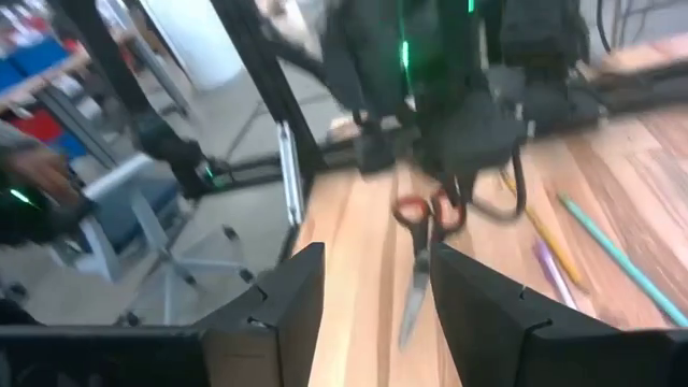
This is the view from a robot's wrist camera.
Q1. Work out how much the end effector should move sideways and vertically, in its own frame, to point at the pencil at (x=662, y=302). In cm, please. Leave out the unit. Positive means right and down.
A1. [24.7, 12.5]

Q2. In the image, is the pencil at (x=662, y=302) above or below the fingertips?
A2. below

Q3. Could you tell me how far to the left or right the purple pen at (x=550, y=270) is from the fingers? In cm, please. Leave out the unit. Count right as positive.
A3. 18.7

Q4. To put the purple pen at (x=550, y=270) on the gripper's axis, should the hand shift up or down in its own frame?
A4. down

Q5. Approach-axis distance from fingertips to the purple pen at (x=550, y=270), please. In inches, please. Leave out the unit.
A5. 7.5

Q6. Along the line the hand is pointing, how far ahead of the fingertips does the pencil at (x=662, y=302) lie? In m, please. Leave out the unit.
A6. 0.136

